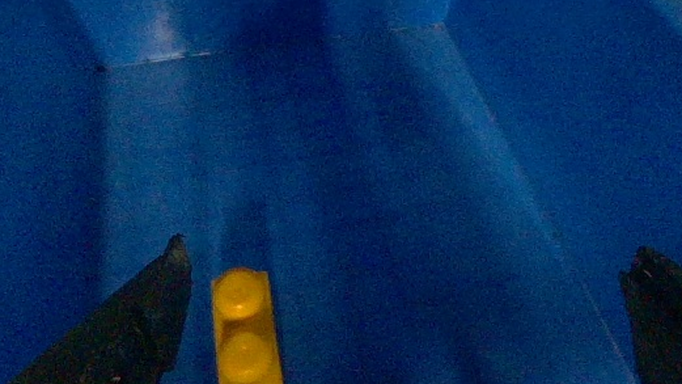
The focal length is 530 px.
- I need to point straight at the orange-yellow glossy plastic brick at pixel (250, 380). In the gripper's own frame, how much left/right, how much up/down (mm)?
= left 59, down 149
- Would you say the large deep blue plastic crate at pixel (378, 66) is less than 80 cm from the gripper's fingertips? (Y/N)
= Y
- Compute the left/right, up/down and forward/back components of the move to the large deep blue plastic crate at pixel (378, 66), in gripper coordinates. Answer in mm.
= right 12, down 95, forward 358
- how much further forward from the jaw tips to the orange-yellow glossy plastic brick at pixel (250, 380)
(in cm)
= 8.7
